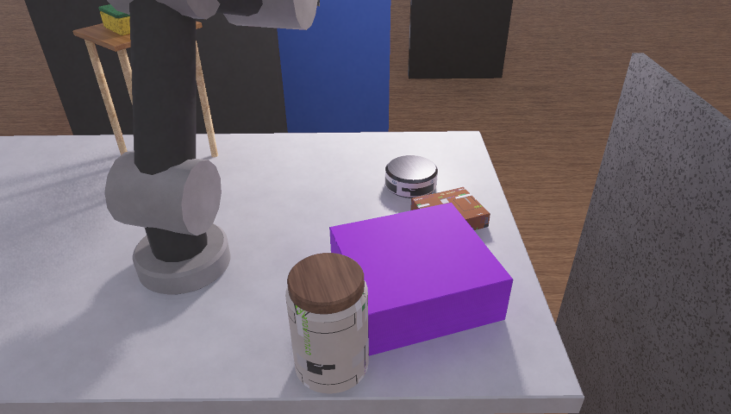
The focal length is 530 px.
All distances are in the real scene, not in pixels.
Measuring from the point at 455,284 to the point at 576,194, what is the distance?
1.646 meters

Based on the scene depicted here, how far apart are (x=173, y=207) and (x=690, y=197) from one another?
0.725 metres

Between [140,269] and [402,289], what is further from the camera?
[140,269]

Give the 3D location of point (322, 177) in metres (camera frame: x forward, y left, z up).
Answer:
(0.896, 0.072, 0.050)

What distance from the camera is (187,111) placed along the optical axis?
60.8 cm

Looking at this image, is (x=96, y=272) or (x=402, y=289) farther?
(x=96, y=272)

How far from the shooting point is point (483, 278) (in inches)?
23.28

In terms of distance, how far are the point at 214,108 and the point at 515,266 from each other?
1.371m

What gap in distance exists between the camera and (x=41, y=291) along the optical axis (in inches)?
26.60

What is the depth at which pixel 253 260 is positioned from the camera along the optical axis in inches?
28.41

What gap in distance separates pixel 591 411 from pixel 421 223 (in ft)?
2.475

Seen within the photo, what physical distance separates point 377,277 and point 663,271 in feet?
1.779

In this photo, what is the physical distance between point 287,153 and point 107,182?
1.277 ft

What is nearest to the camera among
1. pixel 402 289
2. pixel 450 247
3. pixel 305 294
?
pixel 305 294

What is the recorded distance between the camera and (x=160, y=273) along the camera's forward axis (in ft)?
2.129

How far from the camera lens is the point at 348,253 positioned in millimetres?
629

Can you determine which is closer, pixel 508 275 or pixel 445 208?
pixel 508 275

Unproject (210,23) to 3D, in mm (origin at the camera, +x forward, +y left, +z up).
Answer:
(1637, 479, 567)

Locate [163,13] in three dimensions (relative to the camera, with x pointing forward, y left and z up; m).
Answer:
(0.564, 0.216, 0.206)

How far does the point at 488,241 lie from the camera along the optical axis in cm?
74.9

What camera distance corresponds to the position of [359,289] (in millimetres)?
489

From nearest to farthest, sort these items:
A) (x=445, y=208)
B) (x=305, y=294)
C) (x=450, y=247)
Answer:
(x=305, y=294) < (x=450, y=247) < (x=445, y=208)

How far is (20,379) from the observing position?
1.852 ft
